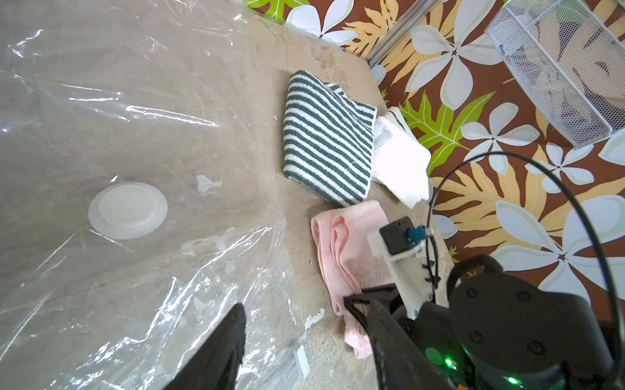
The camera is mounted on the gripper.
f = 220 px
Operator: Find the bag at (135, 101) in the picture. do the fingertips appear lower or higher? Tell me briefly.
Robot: The fingertips are lower in the picture.
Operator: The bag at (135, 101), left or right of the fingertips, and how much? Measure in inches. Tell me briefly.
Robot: 7.9 in to the left to line up with the bag at (135, 101).
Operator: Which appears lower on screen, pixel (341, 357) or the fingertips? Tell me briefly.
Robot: In the image, pixel (341, 357) appears lower than the fingertips.
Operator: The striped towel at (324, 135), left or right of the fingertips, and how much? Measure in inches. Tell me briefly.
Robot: 1.0 in to the right to line up with the striped towel at (324, 135).
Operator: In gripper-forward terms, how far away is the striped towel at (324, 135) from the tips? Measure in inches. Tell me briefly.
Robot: Close to 12.6 in.
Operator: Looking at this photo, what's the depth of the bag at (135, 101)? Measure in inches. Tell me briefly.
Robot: It's about 9.8 in away.
